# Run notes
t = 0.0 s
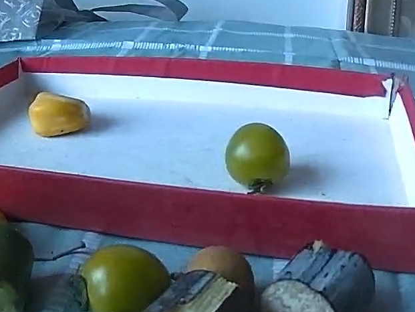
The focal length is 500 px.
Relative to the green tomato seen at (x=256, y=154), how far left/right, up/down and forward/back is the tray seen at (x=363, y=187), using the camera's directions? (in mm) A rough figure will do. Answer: 65 mm right, 17 mm down, 15 mm forward.
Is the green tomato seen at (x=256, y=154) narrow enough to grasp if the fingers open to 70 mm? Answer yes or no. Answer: Yes.
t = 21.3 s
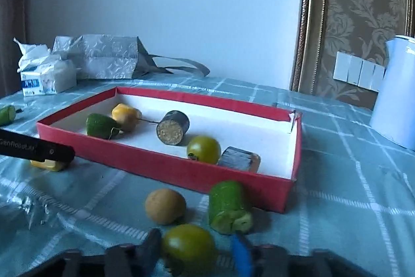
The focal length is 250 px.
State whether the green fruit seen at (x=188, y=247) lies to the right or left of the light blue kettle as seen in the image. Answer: Left.
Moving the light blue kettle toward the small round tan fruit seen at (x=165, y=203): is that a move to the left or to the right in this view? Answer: Left.
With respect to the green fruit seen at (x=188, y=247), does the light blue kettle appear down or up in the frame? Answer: Up.
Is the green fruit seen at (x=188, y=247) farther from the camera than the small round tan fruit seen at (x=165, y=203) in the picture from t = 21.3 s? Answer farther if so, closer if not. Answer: Closer.
